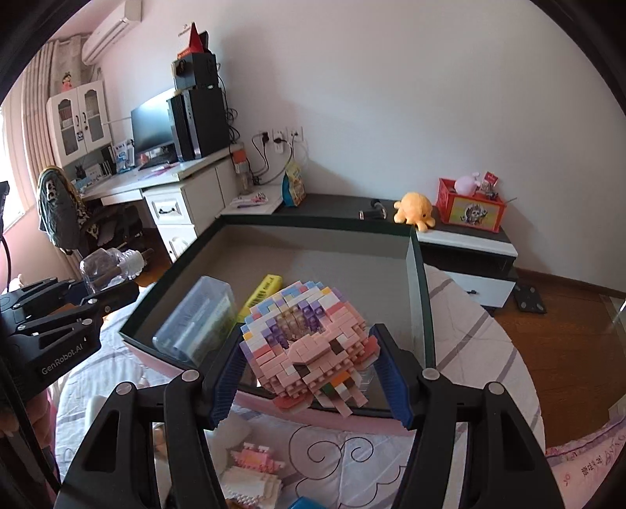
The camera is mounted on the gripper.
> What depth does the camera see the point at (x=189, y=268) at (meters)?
0.286
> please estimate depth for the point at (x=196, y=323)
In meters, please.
0.187
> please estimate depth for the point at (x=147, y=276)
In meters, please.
1.515
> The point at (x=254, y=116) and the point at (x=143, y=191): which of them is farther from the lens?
point at (x=254, y=116)
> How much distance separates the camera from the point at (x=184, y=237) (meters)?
1.079
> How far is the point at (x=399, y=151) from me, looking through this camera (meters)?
1.049
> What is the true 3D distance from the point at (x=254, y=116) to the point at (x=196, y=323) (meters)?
1.305
